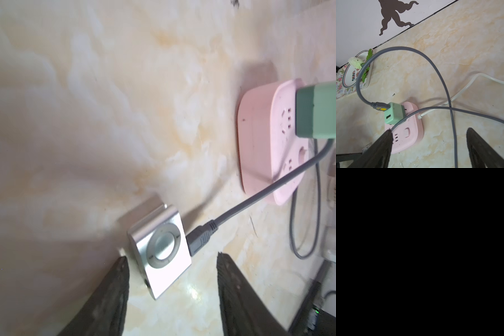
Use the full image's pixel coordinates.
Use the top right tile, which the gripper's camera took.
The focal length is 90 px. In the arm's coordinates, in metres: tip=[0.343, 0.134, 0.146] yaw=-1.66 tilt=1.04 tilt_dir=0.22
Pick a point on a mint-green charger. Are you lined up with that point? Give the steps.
Mint-green charger: pixel (394, 113)
Going straight down, the gripper lands at: (459, 135)
Error right in the image ≈ -0.118 m
Error up in the image ≈ 0.039 m
Image right, in the arm's axes = (cos(yaw), sin(yaw)) = (cos(-1.66), sin(-1.66)) = (-0.089, -0.996)
Image up, in the arm's axes = (-sin(yaw), cos(yaw)) = (0.996, -0.089)
Move = error right · image right + error up · image up = -0.118 · (-0.089, -0.996) + 0.039 · (0.996, -0.089) = (0.049, 0.114) m
Goal = tip + move = (0.343, 0.134) + (0.049, 0.114) = (0.392, 0.248) m
Distance to move = √(0.049² + 0.114²) = 0.124 m
Lined up (within 0.02 m)? 0.124 ≥ 0.02, so no
